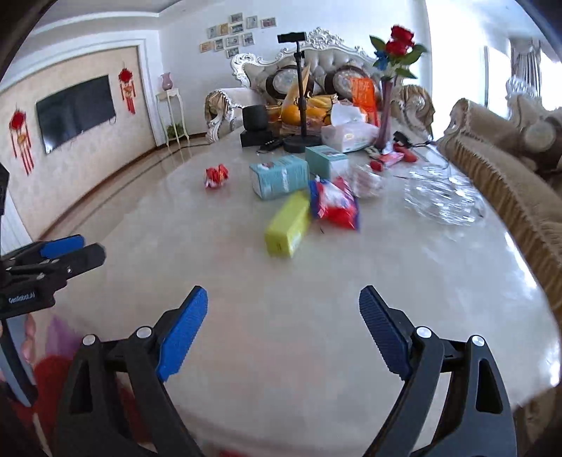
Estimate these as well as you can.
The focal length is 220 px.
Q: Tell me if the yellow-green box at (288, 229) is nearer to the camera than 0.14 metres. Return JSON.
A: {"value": false}
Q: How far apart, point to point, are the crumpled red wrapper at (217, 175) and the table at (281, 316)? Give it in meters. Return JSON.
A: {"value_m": 0.293}
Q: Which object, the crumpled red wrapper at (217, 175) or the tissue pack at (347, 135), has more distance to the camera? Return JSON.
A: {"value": "tissue pack"}
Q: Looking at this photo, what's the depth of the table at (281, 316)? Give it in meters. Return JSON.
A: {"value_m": 0.176}
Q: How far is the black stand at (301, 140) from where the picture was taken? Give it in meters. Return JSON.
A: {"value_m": 0.545}
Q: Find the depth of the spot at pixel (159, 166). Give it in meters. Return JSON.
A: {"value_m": 2.256}
